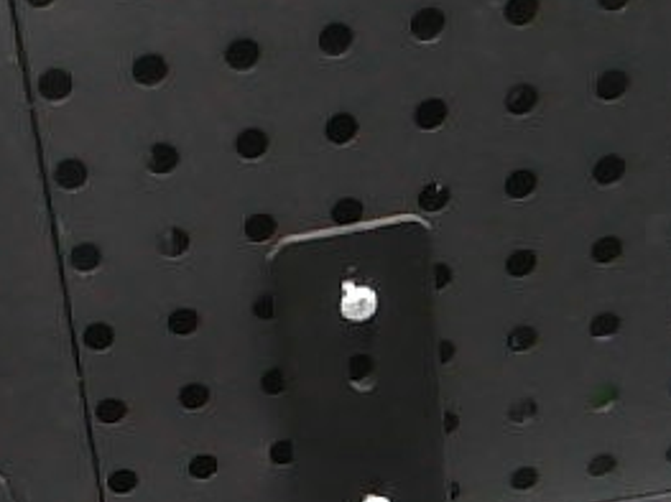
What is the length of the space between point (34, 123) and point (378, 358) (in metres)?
0.078

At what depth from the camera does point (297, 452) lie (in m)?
0.242

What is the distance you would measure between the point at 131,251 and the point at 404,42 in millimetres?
59

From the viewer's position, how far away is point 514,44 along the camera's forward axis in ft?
0.735

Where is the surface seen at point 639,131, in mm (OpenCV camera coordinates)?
(53, -21, 236)

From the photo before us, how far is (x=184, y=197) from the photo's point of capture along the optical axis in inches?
8.66

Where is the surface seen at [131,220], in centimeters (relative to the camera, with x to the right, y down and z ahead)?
(-3.6, -0.5, 21.9)

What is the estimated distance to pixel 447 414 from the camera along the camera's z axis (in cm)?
25.5

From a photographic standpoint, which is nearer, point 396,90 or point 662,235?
point 396,90

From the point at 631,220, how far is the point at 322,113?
6.3 cm

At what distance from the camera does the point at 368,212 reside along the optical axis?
0.230 metres

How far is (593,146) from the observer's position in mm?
235

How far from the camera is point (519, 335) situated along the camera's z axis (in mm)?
252

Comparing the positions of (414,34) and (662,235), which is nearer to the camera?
(414,34)

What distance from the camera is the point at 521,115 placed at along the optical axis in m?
0.229

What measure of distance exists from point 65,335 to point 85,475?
3.0 centimetres

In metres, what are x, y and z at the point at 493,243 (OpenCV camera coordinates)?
(0.029, -0.001, 0.238)

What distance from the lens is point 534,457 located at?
10.21 inches

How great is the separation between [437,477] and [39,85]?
0.360ft

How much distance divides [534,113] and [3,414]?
0.110 m
